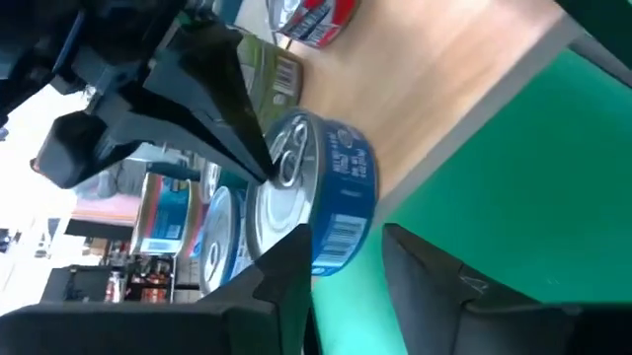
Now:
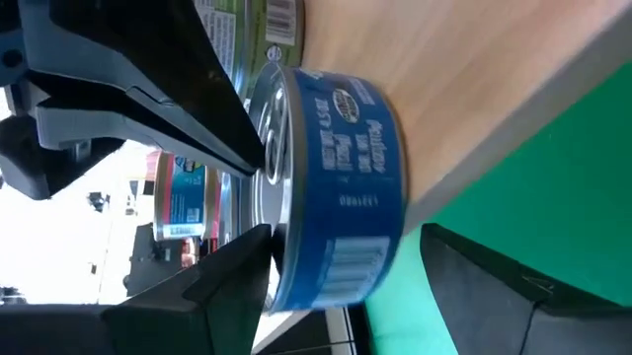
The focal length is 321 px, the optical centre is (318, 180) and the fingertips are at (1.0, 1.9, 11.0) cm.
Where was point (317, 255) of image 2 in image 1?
[325, 223]
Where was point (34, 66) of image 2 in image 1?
[147, 86]
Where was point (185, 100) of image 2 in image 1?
[234, 120]
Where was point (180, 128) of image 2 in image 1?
[221, 142]
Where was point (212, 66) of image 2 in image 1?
[247, 104]
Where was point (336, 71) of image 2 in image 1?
[331, 117]
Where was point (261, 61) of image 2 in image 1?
[268, 103]
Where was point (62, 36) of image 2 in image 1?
[174, 72]
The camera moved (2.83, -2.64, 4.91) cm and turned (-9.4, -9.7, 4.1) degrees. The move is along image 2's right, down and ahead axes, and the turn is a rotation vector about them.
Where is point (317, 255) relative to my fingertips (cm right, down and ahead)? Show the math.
Match in image 1: (325, 223)
Lens distortion: small
Corrected for the turn = (325, 223) rotated by (9.4, 9.7, -4.1) degrees = (381, 168)
Parallax in y = 168 - 255 = -87 px
Pixels from centre = 168 - 180 = -12 px
Depth = (focal length · move down - pixels from centre · move ahead) / parallax = (321 · (-2.64) - (-12) · 4.91) / (-87) = (-847.44 - (-58.92)) / (-87) = -788.52 / (-87) = 9.1 cm
Right of the camera = (x - centre x) · depth / focal length = (317 - 318) · 9.1 / 321 = 0.0 cm
Down from the camera = (y - centre y) · depth / focal length = (255 - 180) · 9.1 / 321 = 2.1 cm
Offset = (right, down, depth) - fingertips = (0.0, 2.1, 9.1) - (1.0, 1.9, 11.0) = (-1.0, 0.2, -1.9) cm
Is that point where the fingertips would close? yes
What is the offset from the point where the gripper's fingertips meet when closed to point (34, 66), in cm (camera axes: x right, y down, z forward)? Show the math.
Match in image 1: (147, 86)
Lens distortion: small
Corrected for the turn = (147, 86) rotated by (9.4, 9.7, -4.1) degrees = (196, 46)
Parallax in x = 196 - 34 = 162 px
Pixels from centre = 196 - 318 = -122 px
Depth = (focal length · move right - pixels from centre · move ahead) / parallax = (321 · 2.83 - (-122) · 4.91) / 162 = (908.43 - (-599.02)) / 162 = 1507.45 / 162 = 9.3 cm
Right of the camera ≈ -8.4 cm
Down from the camera ≈ -3.4 cm
Offset = (right, down, depth) - fingertips = (-8.4, -3.4, 9.3) - (1.0, 1.9, 11.0) = (-9.4, -5.3, -1.7) cm
Is that point where the fingertips would close? no
